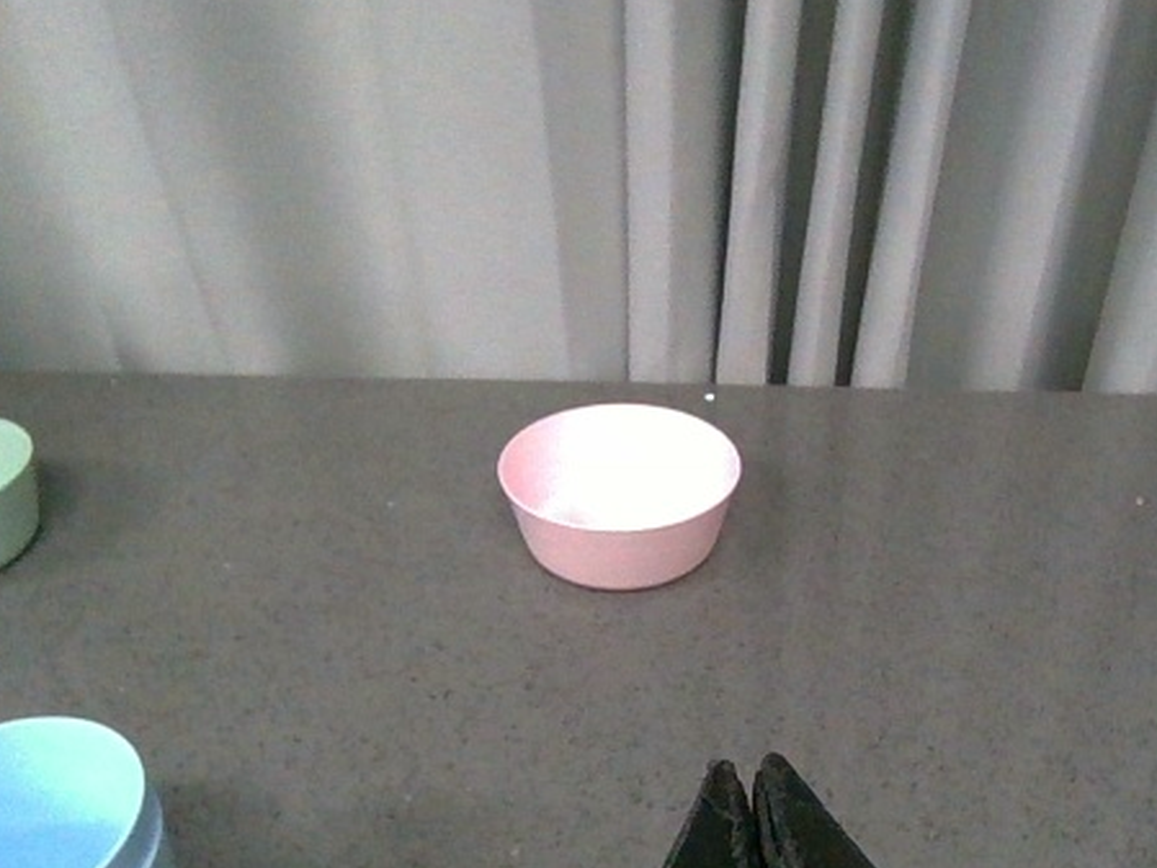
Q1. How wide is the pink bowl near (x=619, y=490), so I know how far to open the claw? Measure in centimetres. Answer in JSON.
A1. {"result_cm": 11.0}

